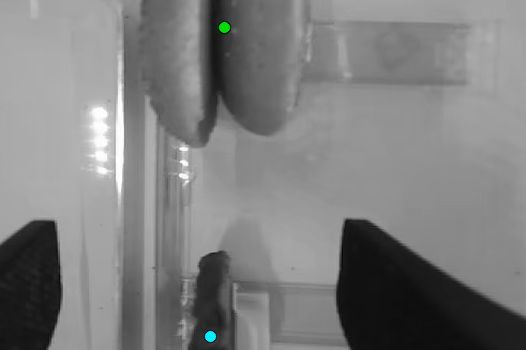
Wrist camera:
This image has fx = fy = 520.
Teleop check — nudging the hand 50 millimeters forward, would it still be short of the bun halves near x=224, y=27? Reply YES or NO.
YES

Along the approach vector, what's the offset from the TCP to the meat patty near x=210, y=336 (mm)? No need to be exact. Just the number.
64

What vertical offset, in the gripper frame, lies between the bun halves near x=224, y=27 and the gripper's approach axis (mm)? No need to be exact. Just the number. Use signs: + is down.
-36

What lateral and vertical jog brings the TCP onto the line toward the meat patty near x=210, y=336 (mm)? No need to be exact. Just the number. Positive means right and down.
(5, 81)

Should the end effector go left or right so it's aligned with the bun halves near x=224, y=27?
right

